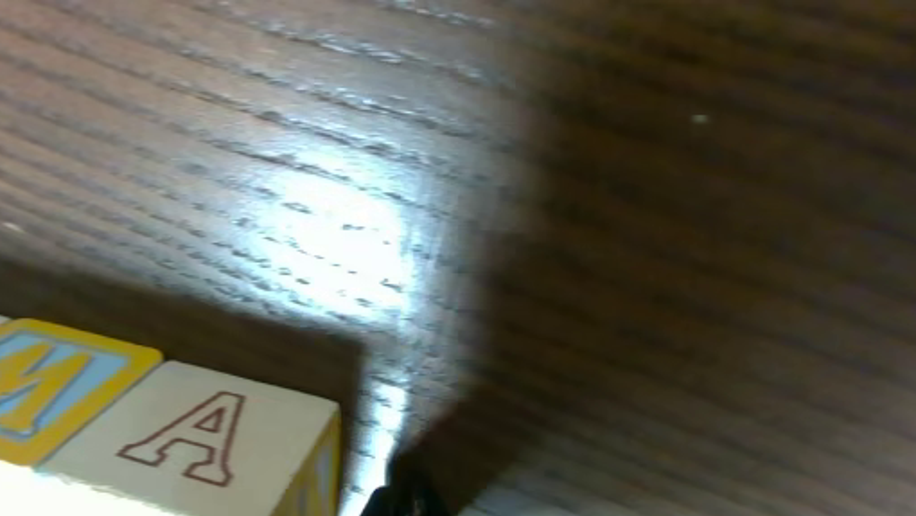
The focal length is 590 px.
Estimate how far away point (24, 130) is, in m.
0.084
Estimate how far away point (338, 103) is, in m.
0.070
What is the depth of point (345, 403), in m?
0.090
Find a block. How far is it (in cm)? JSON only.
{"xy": [203, 461], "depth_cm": 7.9}
